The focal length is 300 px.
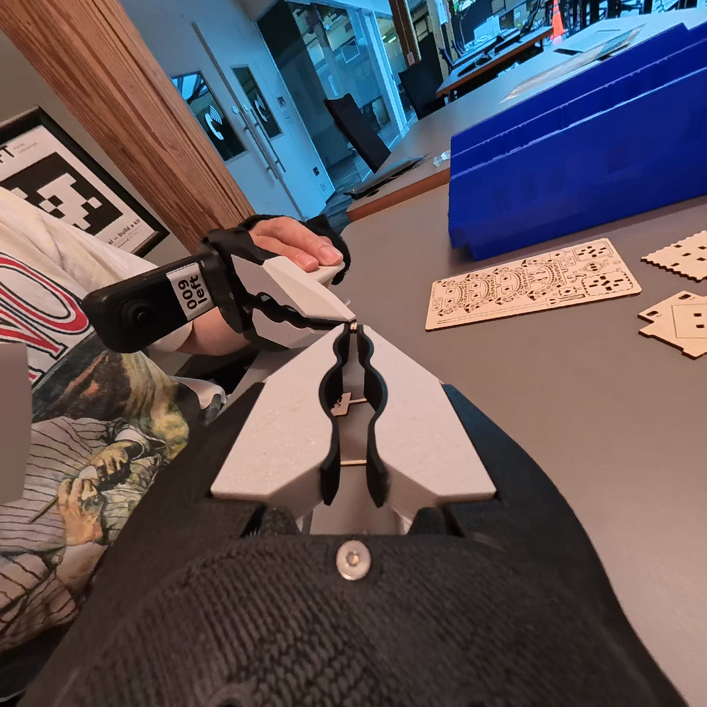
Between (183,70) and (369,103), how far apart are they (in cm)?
300.3

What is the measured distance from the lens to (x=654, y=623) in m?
0.12

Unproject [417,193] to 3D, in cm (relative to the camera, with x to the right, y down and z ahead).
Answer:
(14.3, -35.8, 66.1)

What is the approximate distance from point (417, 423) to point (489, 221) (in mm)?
314

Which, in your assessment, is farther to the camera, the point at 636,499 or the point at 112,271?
the point at 112,271

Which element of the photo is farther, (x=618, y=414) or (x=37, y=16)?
(x=37, y=16)

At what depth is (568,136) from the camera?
251mm

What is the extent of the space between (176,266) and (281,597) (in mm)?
245

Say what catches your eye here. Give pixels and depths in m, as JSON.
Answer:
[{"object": "laser-cut wooden sheet", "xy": [536, 284], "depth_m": 0.278}, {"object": "blue bin", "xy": [574, 172], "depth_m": 0.271}]

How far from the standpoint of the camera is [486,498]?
64 millimetres

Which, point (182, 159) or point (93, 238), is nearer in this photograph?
point (93, 238)

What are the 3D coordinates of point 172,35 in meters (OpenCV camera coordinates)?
(-1.785, -3.145, 2.931)

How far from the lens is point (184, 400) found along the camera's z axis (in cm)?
41.5

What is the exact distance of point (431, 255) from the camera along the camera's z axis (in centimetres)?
42.0

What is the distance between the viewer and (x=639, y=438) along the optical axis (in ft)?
0.52

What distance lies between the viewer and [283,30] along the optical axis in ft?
13.88

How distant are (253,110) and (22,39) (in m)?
4.15

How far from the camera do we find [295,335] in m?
0.18
